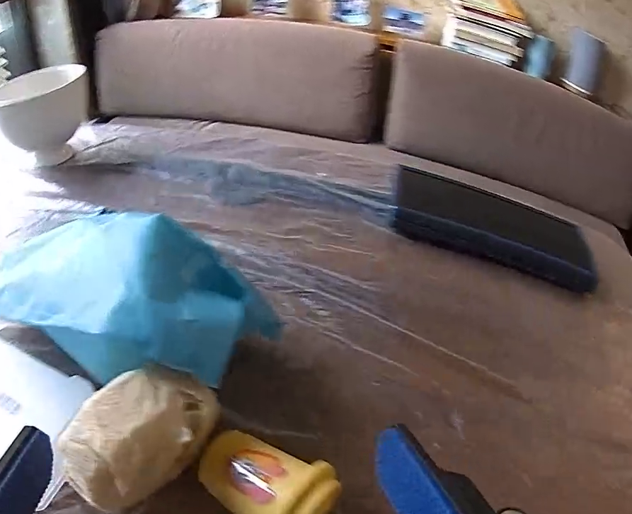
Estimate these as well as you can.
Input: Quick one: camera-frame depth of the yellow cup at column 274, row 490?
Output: 4.7in.
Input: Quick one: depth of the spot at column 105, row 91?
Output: 53.3in.
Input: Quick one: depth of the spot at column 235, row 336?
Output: 5.6in.
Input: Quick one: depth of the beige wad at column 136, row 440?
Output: 4.2in.
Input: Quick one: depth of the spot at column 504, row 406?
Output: 7.4in.
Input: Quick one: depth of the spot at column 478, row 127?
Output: 48.2in.
